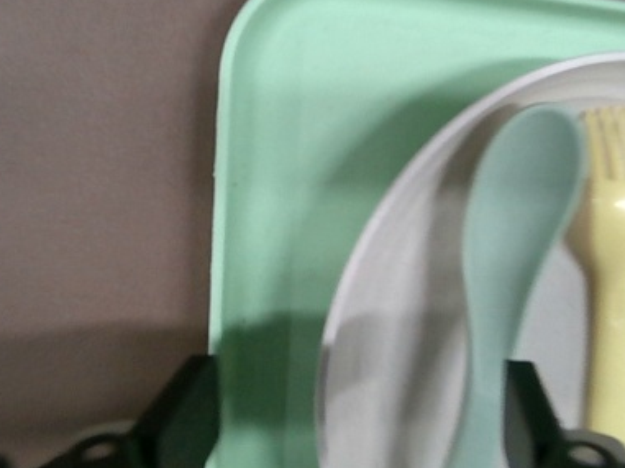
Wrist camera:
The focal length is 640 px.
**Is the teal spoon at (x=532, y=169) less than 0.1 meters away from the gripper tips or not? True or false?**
true

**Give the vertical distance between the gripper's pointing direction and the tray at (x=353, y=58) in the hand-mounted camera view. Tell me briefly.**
0.092 meters up in the wrist view.

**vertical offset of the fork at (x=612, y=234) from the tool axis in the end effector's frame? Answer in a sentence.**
It's 0.039 meters up in the gripper's frame.

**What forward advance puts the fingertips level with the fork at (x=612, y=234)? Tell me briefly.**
0.036 meters more.

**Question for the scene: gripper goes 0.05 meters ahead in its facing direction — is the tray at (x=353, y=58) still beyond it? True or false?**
false

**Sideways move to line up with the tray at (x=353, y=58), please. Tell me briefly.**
Best guess: 0.003 meters left.

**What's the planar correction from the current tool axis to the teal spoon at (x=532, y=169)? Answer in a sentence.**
You'd move 0.046 meters right and 0.061 meters up.

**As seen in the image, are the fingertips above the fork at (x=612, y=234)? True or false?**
False.

